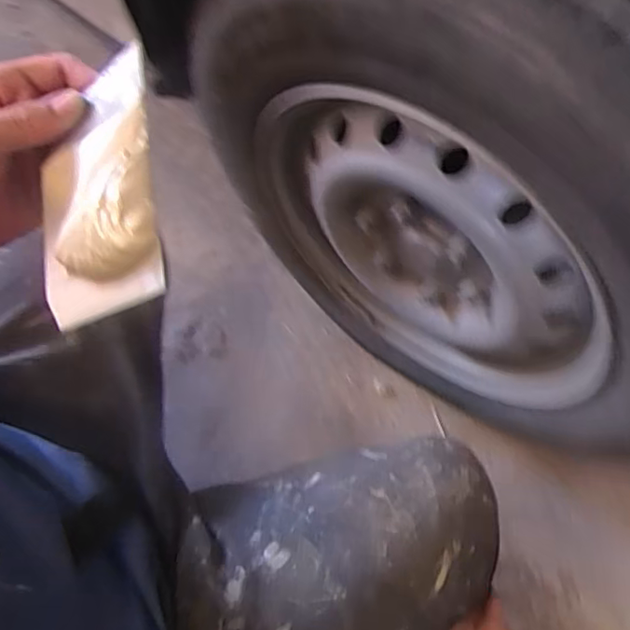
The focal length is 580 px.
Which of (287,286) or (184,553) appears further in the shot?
(287,286)

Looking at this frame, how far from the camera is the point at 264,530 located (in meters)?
0.54

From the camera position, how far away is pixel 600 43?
0.31 m

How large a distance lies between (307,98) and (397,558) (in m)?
0.42

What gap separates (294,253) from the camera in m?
0.82

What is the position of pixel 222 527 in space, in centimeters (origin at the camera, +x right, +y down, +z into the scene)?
(-8.7, 19.9, 54.1)

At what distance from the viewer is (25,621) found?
325 millimetres

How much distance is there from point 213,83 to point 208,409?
1.611 ft

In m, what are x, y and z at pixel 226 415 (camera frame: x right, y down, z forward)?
(-0.138, 0.157, 0.903)

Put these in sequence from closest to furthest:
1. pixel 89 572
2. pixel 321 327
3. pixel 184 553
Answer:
pixel 89 572
pixel 184 553
pixel 321 327

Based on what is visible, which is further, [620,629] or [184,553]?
[620,629]

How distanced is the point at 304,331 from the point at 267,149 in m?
0.36

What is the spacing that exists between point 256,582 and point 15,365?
299 mm

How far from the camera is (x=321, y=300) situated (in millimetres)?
865

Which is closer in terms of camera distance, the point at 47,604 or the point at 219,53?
the point at 47,604

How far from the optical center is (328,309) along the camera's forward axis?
2.857 feet

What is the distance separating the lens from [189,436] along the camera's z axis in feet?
2.88

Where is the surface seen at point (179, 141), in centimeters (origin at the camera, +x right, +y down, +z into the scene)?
(-25.1, -32.1, 106.5)

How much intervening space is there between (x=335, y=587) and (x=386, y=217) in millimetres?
365

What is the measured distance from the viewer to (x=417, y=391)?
3.013ft

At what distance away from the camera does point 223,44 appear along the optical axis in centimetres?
55.7

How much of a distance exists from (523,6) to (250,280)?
0.69 m

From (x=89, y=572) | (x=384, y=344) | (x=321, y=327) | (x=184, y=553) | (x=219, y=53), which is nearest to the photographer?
(x=89, y=572)
